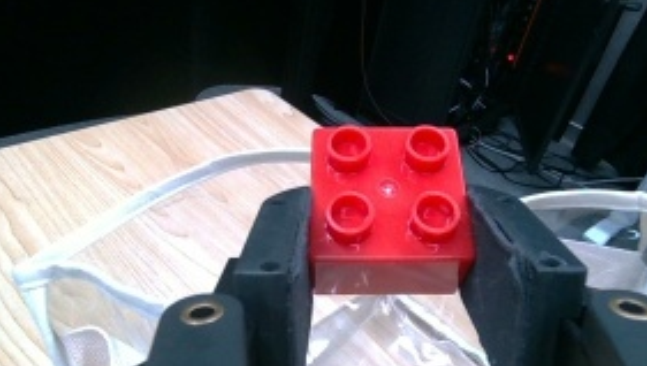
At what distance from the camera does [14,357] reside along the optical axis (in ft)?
1.103

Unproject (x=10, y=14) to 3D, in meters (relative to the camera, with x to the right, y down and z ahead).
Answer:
(-0.701, -0.377, 1.156)

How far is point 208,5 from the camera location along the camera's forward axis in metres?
1.467

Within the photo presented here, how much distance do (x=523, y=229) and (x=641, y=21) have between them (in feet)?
6.671

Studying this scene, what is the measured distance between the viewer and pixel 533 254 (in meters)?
0.073

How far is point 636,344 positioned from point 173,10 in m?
1.507

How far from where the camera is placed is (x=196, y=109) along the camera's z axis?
629 millimetres

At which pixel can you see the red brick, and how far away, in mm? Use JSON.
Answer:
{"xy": [390, 210], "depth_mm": 101}

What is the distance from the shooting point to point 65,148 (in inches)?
20.67

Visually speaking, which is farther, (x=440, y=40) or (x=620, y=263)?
(x=440, y=40)

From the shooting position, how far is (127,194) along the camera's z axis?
484mm

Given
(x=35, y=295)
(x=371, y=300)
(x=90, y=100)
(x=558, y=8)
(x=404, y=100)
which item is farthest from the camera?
(x=558, y=8)

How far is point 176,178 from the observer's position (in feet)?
0.960

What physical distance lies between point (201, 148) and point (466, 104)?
152.2cm

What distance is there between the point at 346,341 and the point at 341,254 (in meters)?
0.308

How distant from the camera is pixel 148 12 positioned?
4.484 feet

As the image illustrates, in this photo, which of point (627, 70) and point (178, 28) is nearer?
point (178, 28)

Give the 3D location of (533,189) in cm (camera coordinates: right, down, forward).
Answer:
(77.4, 2.6, 181.1)
